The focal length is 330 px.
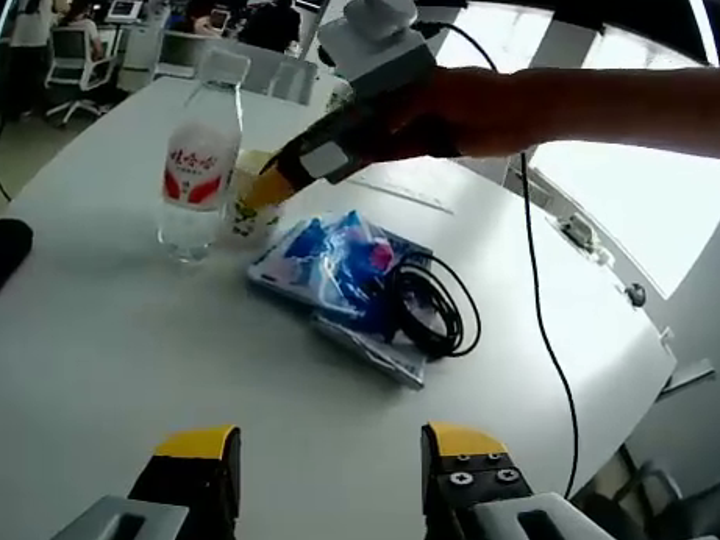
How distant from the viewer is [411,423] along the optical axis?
231mm

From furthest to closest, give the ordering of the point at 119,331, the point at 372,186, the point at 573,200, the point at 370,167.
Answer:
the point at 573,200, the point at 370,167, the point at 372,186, the point at 119,331

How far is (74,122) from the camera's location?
172.0 cm

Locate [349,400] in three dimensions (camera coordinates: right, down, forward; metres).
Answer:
(-0.007, 0.094, 0.225)

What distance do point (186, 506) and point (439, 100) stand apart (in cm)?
24.0

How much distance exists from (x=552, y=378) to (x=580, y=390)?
7.4 cm

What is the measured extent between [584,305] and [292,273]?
0.781 metres

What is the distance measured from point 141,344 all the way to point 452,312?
0.296 meters

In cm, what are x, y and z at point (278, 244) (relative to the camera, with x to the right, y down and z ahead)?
(-7.7, -2.5, 30.7)

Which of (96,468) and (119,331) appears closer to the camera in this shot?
(96,468)

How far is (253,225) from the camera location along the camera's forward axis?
0.960ft

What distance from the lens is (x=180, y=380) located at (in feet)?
0.582

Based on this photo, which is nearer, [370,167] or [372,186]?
[372,186]

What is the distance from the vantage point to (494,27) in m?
3.121

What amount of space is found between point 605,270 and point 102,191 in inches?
76.66

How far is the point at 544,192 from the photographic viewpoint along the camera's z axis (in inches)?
97.42

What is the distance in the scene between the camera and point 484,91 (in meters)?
0.185

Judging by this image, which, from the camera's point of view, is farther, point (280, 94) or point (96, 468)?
point (280, 94)

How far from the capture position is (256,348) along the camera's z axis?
0.739ft

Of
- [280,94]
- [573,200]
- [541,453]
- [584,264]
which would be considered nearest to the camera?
[541,453]

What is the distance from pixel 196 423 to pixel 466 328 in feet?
0.987

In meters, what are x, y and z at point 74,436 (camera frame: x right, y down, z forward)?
(-0.156, 0.091, 0.112)

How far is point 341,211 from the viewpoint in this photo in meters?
0.461
